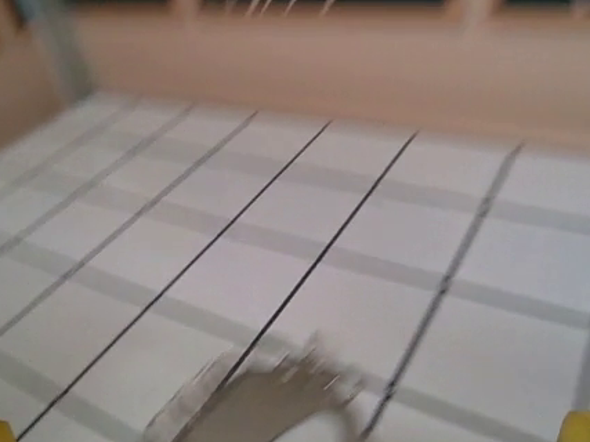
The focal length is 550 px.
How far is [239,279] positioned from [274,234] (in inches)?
2.38

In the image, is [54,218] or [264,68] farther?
[264,68]

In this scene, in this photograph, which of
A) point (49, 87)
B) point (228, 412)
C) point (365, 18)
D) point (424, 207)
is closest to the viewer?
point (228, 412)

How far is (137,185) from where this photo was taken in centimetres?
57.6

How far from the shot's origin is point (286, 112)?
66.2 cm

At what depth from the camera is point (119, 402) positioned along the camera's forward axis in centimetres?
35.1

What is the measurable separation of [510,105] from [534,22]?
0.256 ft

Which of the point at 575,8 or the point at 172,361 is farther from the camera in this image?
the point at 575,8

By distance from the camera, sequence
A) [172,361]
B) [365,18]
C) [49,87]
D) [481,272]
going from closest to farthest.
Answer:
[172,361] < [481,272] < [365,18] < [49,87]

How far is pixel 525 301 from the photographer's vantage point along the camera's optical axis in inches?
14.59

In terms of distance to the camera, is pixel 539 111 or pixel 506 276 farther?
pixel 539 111

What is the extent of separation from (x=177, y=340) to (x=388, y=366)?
0.15 metres

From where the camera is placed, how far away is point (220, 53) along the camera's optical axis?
0.70 metres

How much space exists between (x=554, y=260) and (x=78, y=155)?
534mm

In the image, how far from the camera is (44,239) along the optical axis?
522mm

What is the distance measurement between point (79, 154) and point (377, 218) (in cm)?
39.3

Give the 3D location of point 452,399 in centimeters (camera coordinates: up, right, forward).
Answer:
(-10.5, 9.2, 31.9)

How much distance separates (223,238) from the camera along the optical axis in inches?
18.84

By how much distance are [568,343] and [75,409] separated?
319mm

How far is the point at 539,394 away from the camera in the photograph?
0.31 meters

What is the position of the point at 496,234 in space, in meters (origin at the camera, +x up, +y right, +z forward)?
(-0.011, 0.156, 0.430)

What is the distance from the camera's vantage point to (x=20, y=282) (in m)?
0.47

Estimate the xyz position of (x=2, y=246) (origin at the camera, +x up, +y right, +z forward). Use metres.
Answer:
(-0.025, -0.288, 0.522)
